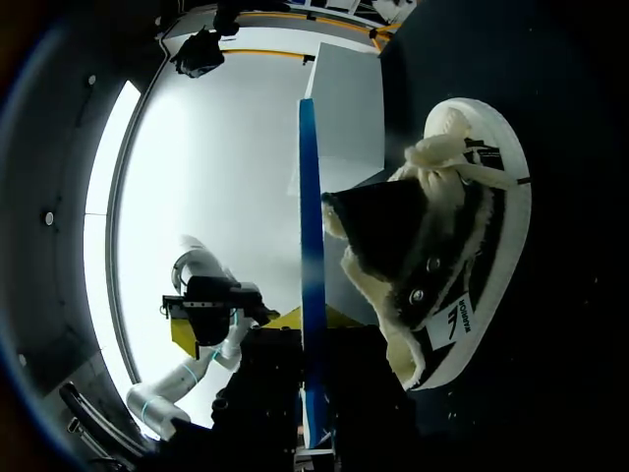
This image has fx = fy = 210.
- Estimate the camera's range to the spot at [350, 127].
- ~31.4 cm
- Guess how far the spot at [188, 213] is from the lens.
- ~139.6 cm
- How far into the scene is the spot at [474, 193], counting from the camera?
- ~9.2 cm
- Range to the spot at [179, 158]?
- ~136.1 cm
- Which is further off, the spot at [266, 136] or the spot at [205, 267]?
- The spot at [266, 136]
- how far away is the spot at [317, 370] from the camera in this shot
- ~6.8 cm
